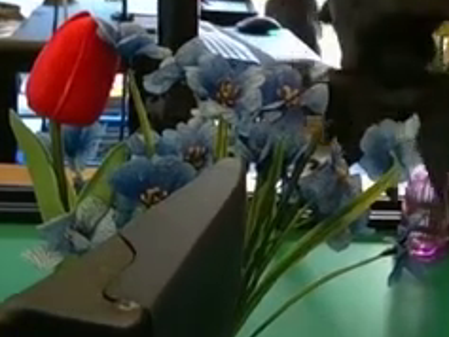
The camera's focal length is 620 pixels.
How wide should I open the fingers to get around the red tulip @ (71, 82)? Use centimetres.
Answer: Approx. 3.3 centimetres.
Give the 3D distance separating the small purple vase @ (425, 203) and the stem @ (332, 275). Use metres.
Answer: Approx. 0.160 metres.
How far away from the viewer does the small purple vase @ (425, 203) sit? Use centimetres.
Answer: Approx. 75.0 centimetres.
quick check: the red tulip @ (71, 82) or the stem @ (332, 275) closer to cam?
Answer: The red tulip.
